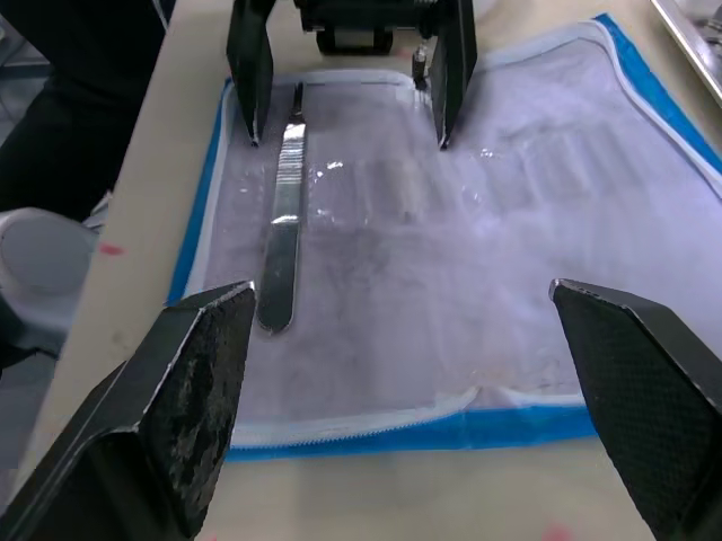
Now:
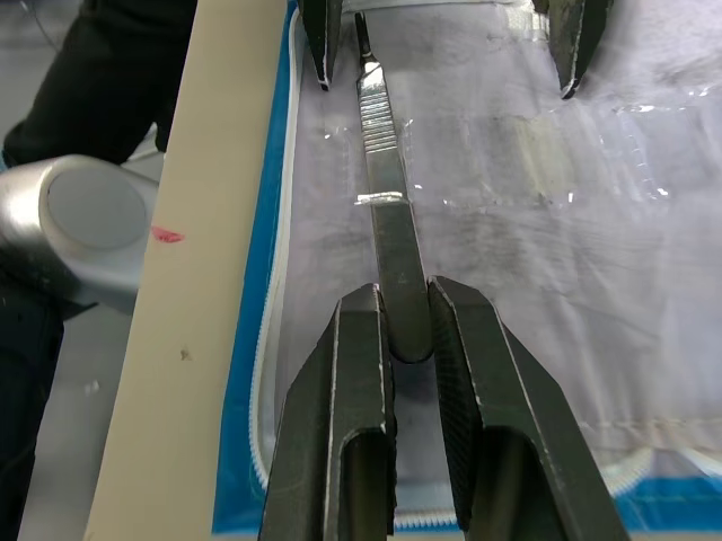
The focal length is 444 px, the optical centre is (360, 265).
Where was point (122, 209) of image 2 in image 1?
[74, 258]
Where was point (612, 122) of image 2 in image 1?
[465, 165]
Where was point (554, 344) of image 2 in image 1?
[411, 318]
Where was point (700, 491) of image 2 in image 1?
[511, 417]
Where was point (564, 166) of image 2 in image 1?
[428, 195]
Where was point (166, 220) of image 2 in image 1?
[112, 238]
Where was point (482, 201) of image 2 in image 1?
[364, 220]
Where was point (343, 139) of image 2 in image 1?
[262, 177]
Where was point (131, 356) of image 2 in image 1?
[73, 341]
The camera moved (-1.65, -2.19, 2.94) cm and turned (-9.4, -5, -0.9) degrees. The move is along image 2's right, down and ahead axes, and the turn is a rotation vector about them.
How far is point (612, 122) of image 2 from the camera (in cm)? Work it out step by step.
Same point in image 1: (465, 165)
Lens distortion: small
With the camera's turn undone = (465, 165) rotated by (9.4, 5, 0.9) degrees = (516, 83)
Shift in x = 516 - 612 = -96 px
Pixels from centre = 516 - 360 = 156 px
Depth = (focal length * move right - pixels from centre * move ahead) / shift = (444 * (-1.65) - 156 * 2.94) / (-96) = (-732.6 - 458.64) / (-96) = -1191.24 / (-96) = 12.4 cm
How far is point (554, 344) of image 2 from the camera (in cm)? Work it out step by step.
Same point in image 1: (411, 318)
Lens distortion: small
With the camera's turn undone = (411, 318) rotated by (9.4, 5, 0.9) degrees = (450, 246)
Shift in x = 450 - 554 = -104 px
Pixels from centre = 450 - 360 = 90 px
Depth = (focal length * move right - pixels from centre * move ahead) / shift = (444 * (-1.65) - 90 * 2.94) / (-104) = (-732.6 - 264.6) / (-104) = -997.2 / (-104) = 9.6 cm
